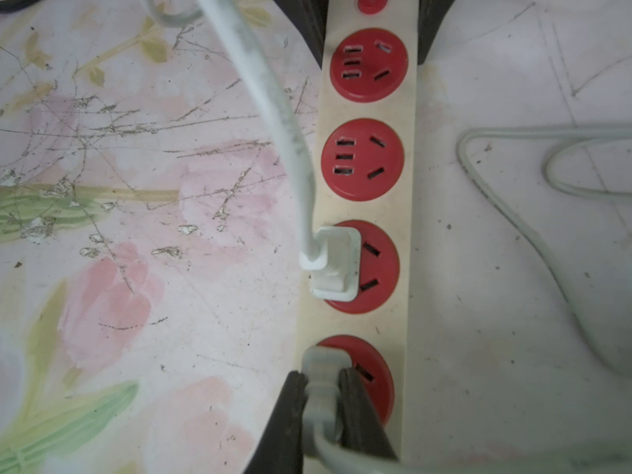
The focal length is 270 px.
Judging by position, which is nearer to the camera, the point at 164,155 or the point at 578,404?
the point at 578,404

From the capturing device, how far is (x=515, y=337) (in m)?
0.124

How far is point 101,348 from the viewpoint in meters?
0.163

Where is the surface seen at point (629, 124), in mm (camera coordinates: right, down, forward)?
(155, -52, 128)

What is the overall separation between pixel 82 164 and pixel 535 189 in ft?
0.929

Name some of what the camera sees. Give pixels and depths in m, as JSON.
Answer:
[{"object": "grey plug", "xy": [323, 369], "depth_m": 0.090}, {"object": "power strip", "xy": [370, 210], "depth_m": 0.112}]

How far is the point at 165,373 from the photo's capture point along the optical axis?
6.03 inches

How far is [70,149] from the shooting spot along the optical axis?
0.637ft

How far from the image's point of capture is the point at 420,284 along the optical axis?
135mm

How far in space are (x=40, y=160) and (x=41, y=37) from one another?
10.7 cm

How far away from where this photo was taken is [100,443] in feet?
0.505

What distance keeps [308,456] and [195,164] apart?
15.9cm

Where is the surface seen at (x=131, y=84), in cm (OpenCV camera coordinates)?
(-13.4, -10.3, 19.3)

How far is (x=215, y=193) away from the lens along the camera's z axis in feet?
0.544

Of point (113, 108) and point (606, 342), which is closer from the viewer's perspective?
point (606, 342)

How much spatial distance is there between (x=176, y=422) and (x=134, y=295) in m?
0.072

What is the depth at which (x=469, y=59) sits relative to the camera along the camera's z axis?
0.148 m

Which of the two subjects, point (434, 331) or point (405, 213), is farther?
point (434, 331)
